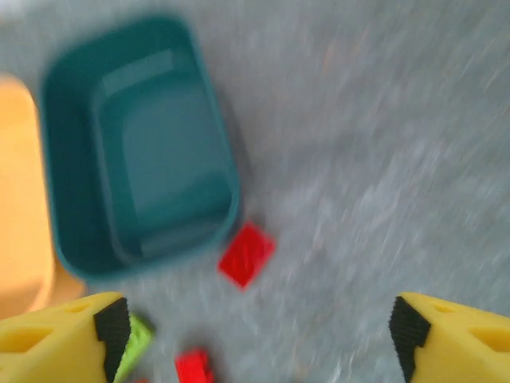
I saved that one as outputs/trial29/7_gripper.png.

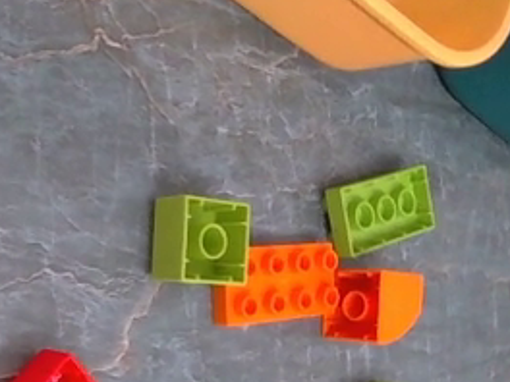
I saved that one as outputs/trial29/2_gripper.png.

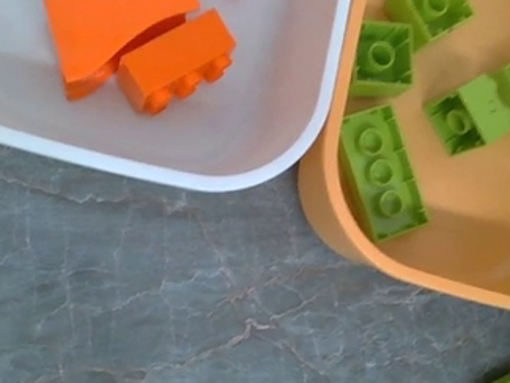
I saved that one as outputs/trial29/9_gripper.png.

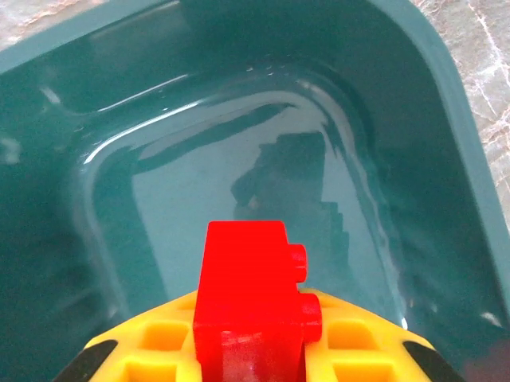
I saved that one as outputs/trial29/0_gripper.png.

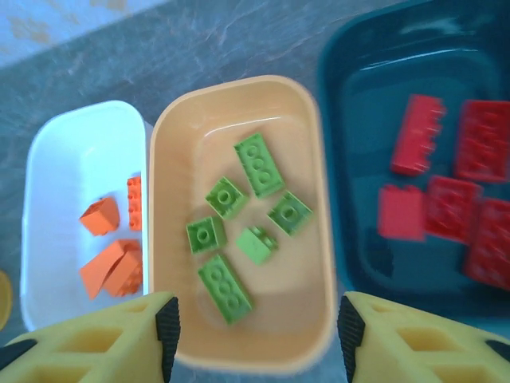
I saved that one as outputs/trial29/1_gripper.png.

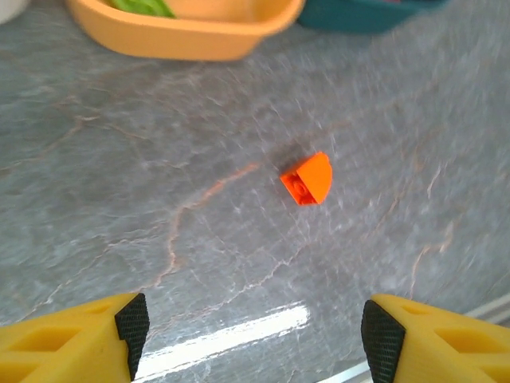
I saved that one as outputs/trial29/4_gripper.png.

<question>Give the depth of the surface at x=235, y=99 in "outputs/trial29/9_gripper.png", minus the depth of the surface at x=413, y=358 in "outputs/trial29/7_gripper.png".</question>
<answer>8.7 inches.</answer>
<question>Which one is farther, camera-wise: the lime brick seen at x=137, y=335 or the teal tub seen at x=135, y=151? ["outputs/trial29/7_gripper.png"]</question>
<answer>The teal tub.</answer>
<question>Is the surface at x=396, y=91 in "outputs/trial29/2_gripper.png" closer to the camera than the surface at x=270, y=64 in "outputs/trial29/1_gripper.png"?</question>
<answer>No.</answer>
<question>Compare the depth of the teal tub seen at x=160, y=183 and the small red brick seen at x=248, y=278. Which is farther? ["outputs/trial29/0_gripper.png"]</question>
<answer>The teal tub.</answer>
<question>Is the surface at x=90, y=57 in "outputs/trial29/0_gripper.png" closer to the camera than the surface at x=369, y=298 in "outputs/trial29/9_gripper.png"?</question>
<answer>Yes.</answer>
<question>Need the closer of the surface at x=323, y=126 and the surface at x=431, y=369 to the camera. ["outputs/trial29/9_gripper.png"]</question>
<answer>The surface at x=323, y=126.</answer>
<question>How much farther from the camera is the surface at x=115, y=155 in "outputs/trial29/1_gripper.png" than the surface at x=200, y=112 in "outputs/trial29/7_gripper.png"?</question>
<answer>2.5 inches.</answer>
